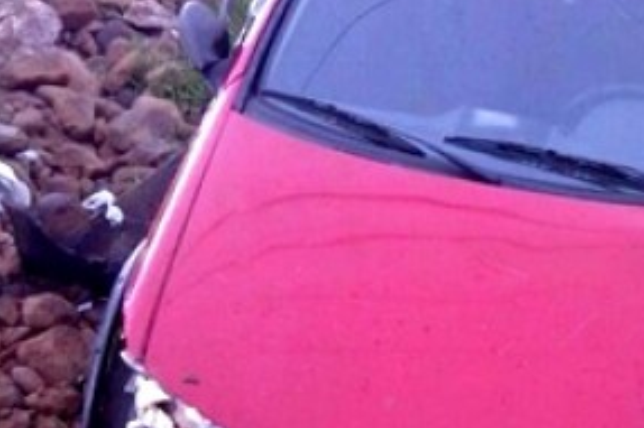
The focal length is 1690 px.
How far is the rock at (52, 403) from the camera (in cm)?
442.6
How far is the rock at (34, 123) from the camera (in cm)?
570.7
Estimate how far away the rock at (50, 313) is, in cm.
468.4
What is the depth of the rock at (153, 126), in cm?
586.7
